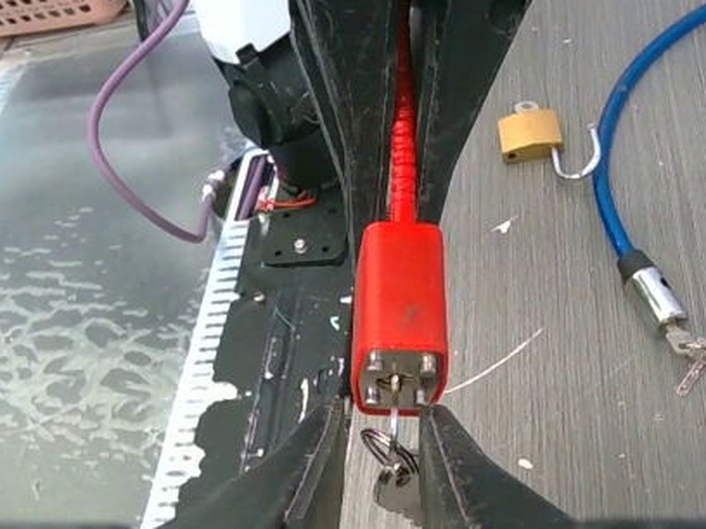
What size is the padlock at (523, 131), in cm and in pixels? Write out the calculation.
True size ≈ 4.7 cm
Endpoints: (499, 135), (559, 126)
Apparent size = √((559 - 499)² + (135 - 126)²) = 61 px
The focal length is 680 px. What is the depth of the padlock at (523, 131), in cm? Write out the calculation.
Depth = focal length · true size / apparent size = 680 · 4.7 / 61 = 52.4 cm
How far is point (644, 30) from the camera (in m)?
0.594
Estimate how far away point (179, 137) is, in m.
0.672
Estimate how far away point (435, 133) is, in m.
0.156
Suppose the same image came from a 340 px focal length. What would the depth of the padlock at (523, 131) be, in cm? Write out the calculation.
Depth = focal length · true size / apparent size = 340 · 4.7 / 61 = 26.2 cm
